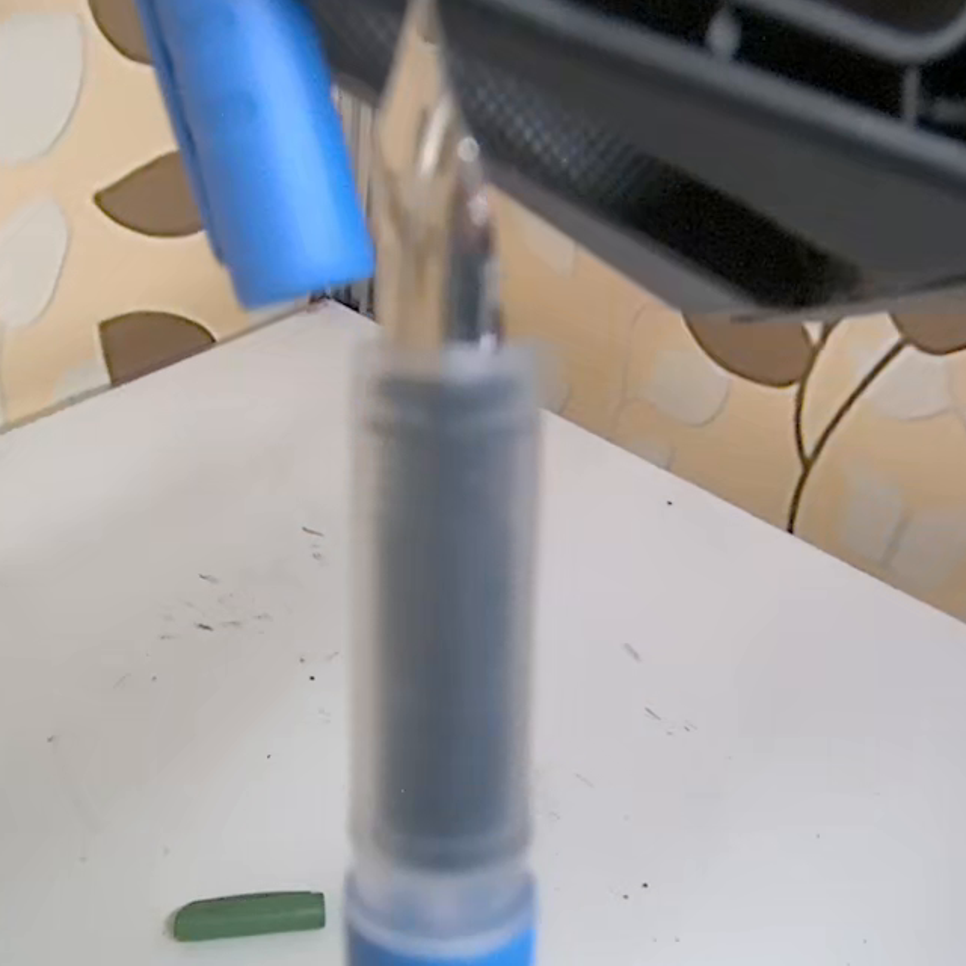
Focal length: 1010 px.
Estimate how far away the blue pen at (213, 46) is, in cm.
8.7
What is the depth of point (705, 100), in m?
0.08
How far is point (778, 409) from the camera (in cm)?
68.6
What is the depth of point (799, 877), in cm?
44.7
